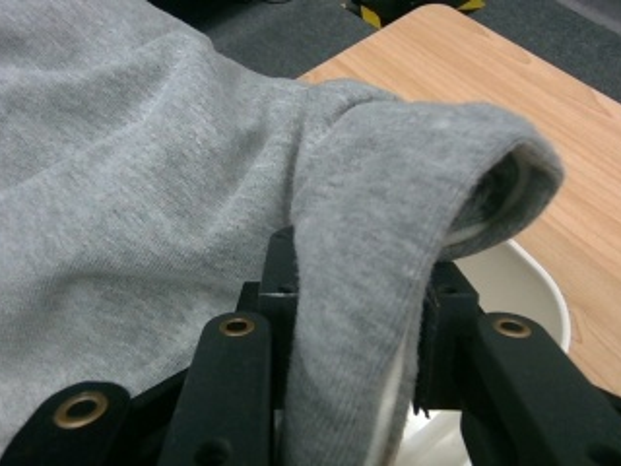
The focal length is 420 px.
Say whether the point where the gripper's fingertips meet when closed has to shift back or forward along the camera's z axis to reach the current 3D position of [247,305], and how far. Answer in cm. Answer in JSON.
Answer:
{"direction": "back", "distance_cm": 3.1}

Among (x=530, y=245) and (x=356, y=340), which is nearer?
(x=356, y=340)

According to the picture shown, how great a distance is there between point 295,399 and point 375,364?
16mm

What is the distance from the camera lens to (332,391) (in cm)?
6.6

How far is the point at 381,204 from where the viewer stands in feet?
0.23

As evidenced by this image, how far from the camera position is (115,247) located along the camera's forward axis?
3.99 inches

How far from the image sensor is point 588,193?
0.31 m

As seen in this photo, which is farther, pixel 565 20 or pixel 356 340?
pixel 565 20

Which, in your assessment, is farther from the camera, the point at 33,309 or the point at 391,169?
the point at 33,309

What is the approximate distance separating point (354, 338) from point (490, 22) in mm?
1518

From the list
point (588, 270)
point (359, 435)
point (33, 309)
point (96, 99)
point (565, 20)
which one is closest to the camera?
point (359, 435)

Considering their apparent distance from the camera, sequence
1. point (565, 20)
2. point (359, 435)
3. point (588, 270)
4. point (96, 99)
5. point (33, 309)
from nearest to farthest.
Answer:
1. point (359, 435)
2. point (33, 309)
3. point (96, 99)
4. point (588, 270)
5. point (565, 20)

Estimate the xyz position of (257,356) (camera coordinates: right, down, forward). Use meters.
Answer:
(-0.008, 0.018, 0.062)

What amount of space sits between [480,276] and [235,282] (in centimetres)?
15.3

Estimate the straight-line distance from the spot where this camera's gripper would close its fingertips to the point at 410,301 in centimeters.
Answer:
5.0

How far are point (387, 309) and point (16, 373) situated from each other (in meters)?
0.10

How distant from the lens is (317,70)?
15.96 inches

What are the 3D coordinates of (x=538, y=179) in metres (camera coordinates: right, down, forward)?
(0.046, -0.011, 0.084)

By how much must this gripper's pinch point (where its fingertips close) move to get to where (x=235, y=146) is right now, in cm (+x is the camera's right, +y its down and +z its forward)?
(-3.0, -3.1, 0.5)

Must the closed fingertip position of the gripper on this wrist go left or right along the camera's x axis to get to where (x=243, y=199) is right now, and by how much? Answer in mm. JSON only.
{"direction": "left", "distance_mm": 27}

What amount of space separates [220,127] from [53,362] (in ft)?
0.24

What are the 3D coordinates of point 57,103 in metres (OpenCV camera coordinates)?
(-0.074, -0.038, 0.123)

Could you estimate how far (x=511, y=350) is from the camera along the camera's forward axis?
6.4cm

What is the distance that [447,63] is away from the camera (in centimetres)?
39.2

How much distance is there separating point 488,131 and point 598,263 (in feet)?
0.88

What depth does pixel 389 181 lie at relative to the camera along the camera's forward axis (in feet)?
0.24

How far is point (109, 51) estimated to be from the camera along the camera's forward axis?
0.13m
